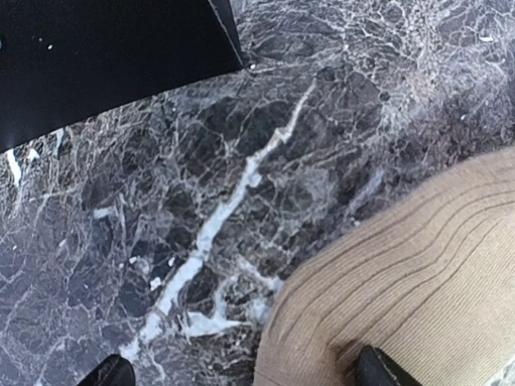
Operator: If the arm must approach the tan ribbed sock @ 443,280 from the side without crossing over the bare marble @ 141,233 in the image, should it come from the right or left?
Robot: Right
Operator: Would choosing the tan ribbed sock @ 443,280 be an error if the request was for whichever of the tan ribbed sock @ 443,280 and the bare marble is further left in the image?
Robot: Yes
